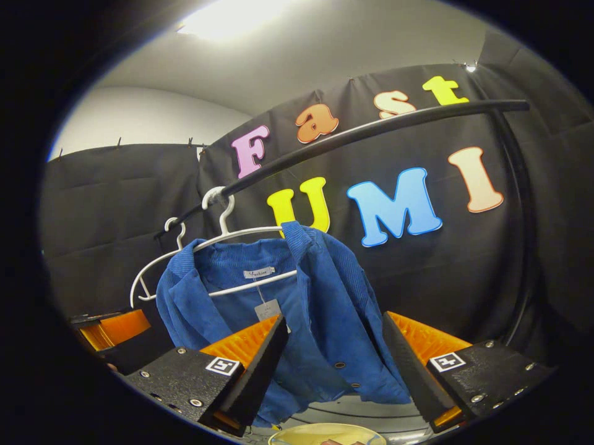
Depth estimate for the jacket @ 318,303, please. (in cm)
Around 27.5 centimetres
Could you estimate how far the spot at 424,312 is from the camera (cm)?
Around 64.3 centimetres
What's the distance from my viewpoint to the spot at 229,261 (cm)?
Around 32.3 centimetres
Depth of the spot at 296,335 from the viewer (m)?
Around 0.316 metres
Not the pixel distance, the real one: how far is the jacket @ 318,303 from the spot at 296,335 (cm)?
Around 11.3 centimetres
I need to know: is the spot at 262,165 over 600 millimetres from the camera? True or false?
True
